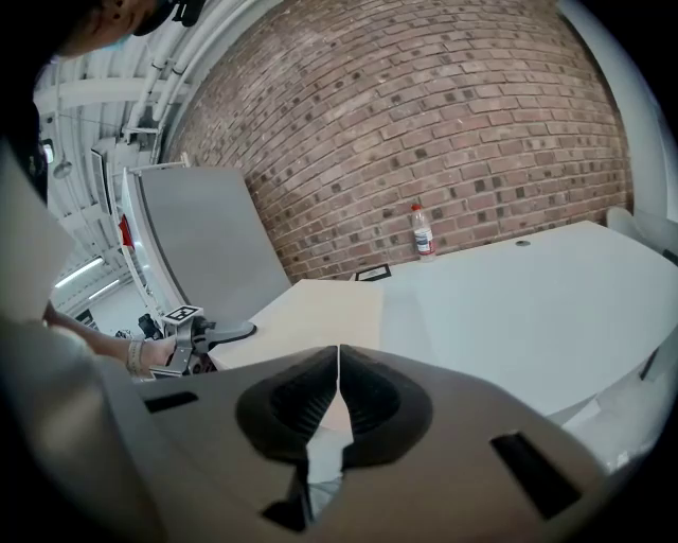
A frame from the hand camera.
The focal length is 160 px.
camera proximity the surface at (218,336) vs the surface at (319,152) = The surface at (218,336)
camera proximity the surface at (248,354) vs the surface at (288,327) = The surface at (248,354)
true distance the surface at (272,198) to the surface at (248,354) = 794 millimeters
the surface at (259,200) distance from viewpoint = 813 millimeters
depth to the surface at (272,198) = 777 millimeters
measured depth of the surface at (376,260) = 727 millimeters
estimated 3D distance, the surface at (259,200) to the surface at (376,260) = 718 millimeters
